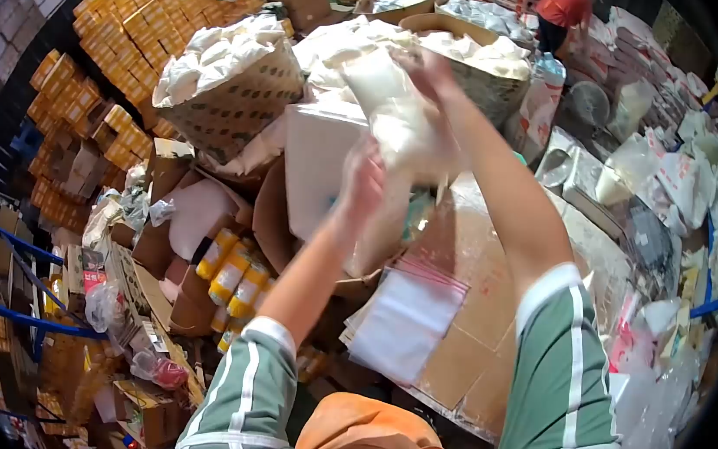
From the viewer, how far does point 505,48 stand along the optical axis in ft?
3.649

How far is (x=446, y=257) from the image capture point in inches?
33.11

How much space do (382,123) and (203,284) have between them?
1.061 meters

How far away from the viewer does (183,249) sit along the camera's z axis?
3.411 ft

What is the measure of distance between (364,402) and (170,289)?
1.065 metres

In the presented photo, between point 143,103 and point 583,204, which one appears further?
point 143,103

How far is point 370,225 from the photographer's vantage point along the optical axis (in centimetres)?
89.2

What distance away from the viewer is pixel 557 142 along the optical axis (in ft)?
2.917

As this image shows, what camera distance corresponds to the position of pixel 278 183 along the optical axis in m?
1.080

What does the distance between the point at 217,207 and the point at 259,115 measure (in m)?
0.436

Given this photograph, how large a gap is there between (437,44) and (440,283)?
56.07 inches

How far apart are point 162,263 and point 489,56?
2.229m

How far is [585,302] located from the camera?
0.594 feet

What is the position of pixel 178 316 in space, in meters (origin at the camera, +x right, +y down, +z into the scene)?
(-0.776, 0.416, 0.917)

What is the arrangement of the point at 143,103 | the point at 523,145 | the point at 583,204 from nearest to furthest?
the point at 583,204
the point at 523,145
the point at 143,103

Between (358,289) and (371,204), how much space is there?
87.8cm

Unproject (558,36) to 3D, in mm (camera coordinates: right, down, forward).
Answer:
(1548, -1366, 1191)

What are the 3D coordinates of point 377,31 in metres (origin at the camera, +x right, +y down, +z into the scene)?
(0.116, -1.062, 1.198)

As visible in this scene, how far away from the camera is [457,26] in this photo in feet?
4.155

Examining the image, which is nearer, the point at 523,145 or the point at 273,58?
the point at 273,58

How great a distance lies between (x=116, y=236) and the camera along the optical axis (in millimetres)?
1008

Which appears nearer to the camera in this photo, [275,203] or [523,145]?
[275,203]

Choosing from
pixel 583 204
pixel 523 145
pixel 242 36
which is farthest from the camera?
pixel 523 145
